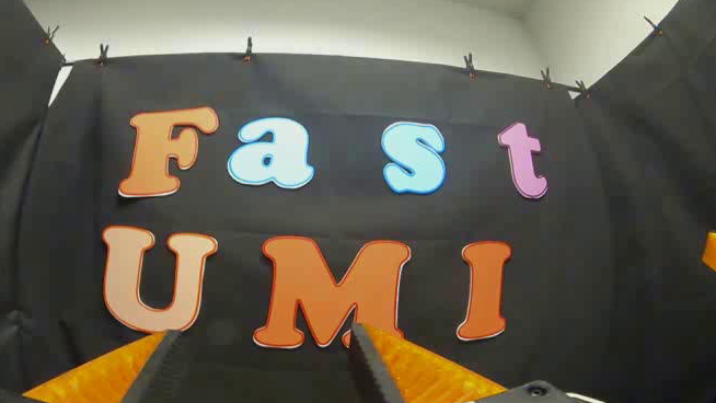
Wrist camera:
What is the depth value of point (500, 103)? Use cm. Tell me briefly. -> From the viewpoint of this photo, point (500, 103) is 102.4 cm away.
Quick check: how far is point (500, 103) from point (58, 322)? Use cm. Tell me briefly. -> The real-world distance between point (500, 103) and point (58, 322) is approximately 144.4 cm.
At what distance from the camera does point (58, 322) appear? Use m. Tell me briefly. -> Relative to the camera, point (58, 322) sits at a depth of 0.581 m.
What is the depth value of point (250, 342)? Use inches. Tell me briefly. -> The depth of point (250, 342) is 27.0 in.
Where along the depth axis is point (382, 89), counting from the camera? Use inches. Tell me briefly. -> Point (382, 89) sits 38.7 in from the camera.
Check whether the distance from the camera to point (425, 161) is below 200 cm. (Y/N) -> Y.
